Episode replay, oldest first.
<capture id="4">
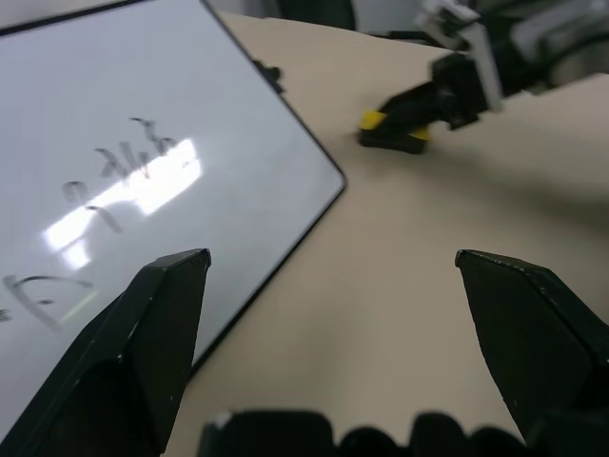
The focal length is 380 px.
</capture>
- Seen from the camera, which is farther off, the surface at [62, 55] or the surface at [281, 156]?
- The surface at [281, 156]
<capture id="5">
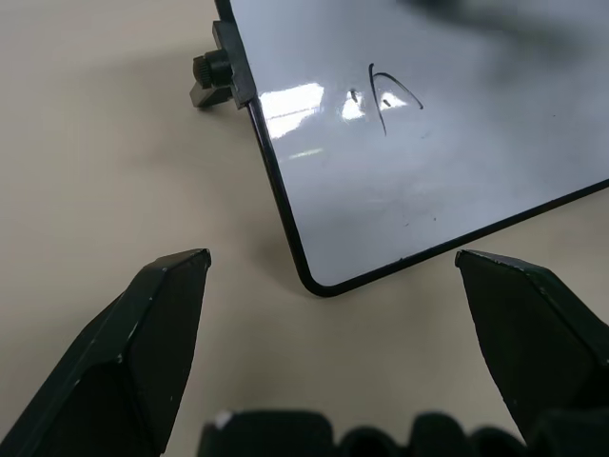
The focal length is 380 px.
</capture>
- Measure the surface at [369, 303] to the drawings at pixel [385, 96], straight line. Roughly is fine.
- 4 in
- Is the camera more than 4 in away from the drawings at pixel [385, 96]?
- Yes
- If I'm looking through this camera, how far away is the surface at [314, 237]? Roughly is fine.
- 6 in
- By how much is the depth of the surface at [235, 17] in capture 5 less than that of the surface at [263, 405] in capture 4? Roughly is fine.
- 2 in
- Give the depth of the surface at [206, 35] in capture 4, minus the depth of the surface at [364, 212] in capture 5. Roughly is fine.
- 4 in
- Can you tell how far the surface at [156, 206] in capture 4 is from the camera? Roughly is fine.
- 8 in
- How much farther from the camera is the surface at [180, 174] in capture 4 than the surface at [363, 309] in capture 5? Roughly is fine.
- 2 in
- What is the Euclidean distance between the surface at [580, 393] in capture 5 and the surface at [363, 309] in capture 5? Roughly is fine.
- 4 in
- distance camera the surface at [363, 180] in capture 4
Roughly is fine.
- 13 in
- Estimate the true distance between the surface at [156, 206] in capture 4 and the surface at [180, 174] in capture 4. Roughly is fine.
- 1 in
